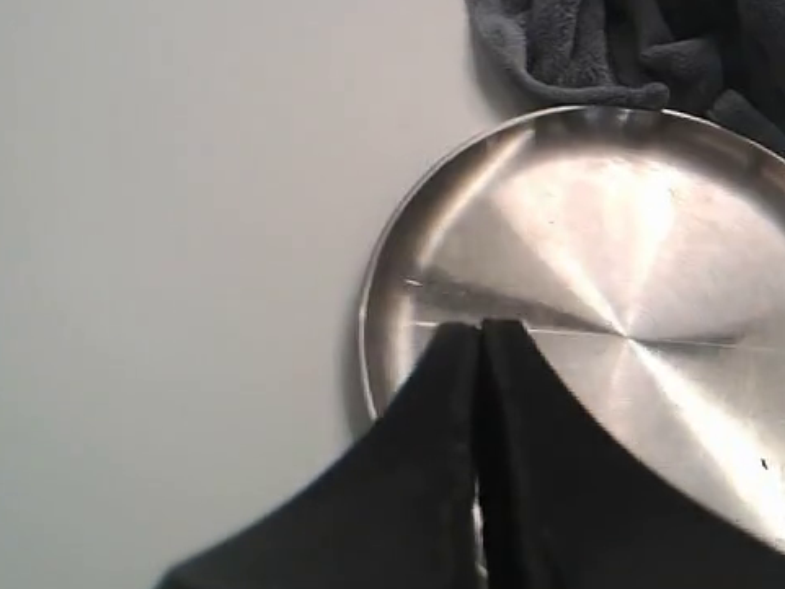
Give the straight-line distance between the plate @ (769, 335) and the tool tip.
about 30.8 centimetres
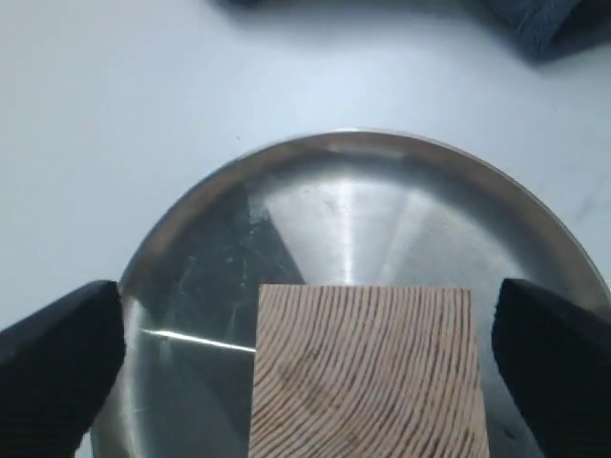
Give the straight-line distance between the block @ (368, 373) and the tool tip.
about 5.4 centimetres
